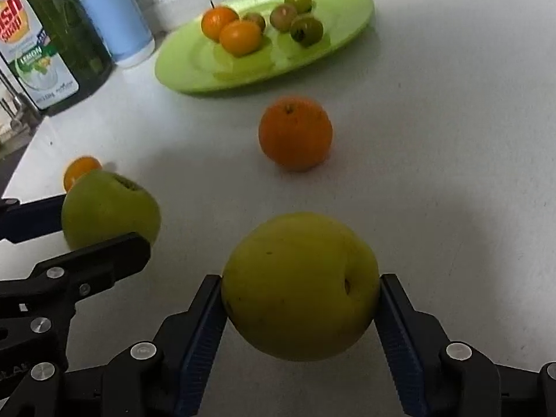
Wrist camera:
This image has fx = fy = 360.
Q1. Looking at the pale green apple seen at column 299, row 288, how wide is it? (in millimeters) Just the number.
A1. 46

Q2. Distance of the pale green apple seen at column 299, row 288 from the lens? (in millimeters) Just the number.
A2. 96

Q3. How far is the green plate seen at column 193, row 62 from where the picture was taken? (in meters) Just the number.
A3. 0.330

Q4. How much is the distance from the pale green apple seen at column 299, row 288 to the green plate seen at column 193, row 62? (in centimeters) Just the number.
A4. 29.7

